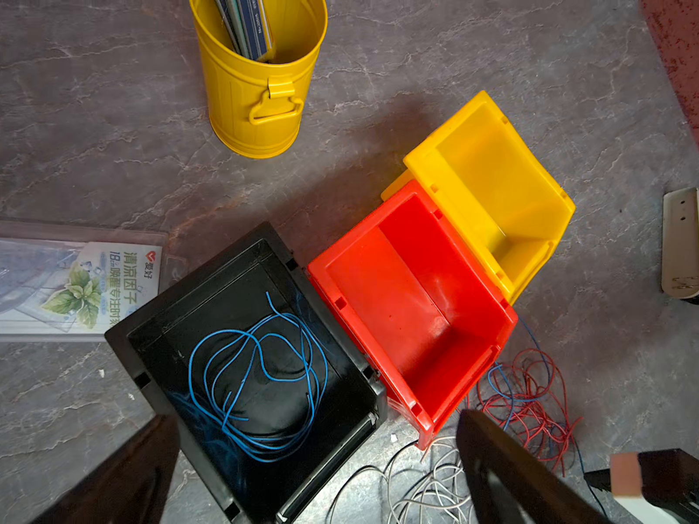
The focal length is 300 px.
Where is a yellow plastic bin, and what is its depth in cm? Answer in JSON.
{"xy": [492, 182], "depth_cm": 32.3}
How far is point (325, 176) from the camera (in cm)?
31.3
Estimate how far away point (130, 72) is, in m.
0.284
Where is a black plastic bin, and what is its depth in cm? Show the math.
Pixel: (348, 362)
Edges: (185, 277), (326, 483)
Size in the image = √((326 − 185)² + (483 − 277)²) = 250 px
Real size ≈ 17.9 cm
Depth = focal length × real size / size in the image = 300 × 17.9 / 250 = 21.5 cm
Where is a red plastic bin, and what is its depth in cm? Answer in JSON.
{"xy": [400, 291], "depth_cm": 30.7}
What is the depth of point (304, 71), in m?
0.211
